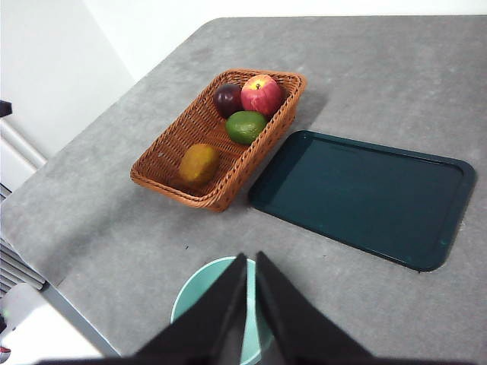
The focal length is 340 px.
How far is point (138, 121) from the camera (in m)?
0.764
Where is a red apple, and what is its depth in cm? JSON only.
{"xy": [261, 94], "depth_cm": 55.1}
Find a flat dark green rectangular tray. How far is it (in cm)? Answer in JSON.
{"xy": [364, 196], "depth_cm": 45.2}
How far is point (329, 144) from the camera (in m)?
0.531
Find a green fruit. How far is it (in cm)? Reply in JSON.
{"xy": [246, 126], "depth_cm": 53.9}
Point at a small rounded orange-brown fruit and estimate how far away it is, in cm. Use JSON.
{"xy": [199, 163], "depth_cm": 52.6}
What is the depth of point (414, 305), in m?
0.354
